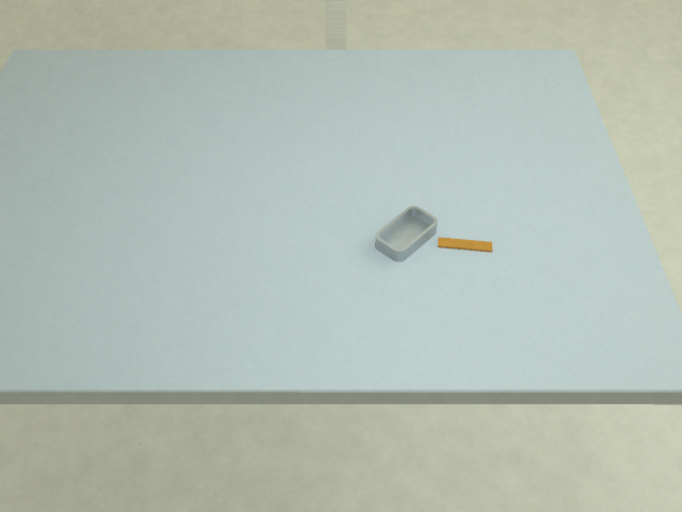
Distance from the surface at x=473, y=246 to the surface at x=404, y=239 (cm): 9.5 cm
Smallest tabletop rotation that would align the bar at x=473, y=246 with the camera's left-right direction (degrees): 7 degrees
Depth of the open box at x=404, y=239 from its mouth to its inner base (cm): 1.6 cm
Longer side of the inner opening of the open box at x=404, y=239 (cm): 7.9 cm
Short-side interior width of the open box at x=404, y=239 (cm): 4.1 cm
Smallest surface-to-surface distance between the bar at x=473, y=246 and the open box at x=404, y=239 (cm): 0.8 cm
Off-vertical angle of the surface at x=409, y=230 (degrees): 90 degrees
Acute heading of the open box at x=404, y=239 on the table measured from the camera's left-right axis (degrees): 47 degrees
